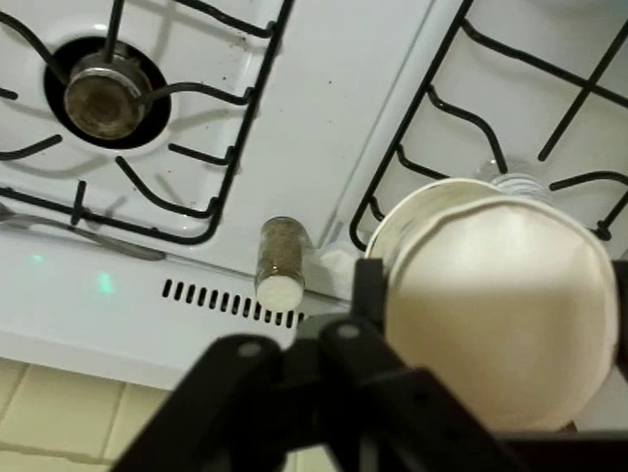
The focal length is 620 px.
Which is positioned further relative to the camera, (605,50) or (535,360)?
(605,50)

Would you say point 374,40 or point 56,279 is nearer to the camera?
point 374,40

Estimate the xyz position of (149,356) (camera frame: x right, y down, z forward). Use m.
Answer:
(-0.143, 0.106, 0.561)

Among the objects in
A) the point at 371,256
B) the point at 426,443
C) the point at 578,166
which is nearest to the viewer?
the point at 426,443

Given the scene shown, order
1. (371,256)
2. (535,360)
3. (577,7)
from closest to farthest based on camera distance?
(535,360), (371,256), (577,7)

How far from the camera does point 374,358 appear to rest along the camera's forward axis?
0.369ft

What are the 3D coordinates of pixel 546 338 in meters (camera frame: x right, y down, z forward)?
(0.060, 0.026, 0.154)

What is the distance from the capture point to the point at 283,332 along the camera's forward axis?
0.606m

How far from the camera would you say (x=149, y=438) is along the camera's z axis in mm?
95

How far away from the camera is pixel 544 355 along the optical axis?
15.4 cm

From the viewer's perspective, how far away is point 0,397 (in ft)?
1.819

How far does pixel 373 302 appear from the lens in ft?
0.450

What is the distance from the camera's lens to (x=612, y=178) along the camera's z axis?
0.540m

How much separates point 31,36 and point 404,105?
0.971 feet

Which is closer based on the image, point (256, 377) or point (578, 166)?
point (256, 377)

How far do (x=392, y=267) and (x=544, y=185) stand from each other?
43.6 centimetres

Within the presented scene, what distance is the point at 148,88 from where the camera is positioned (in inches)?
20.88

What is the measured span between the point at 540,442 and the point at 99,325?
0.524 metres

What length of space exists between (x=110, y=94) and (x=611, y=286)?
0.459m

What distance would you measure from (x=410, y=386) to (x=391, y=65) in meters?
0.440

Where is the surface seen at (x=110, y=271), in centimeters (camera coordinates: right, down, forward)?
(-18.6, 3.3, 59.4)

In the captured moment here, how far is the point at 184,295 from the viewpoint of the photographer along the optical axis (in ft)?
1.962

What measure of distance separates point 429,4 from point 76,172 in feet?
1.118
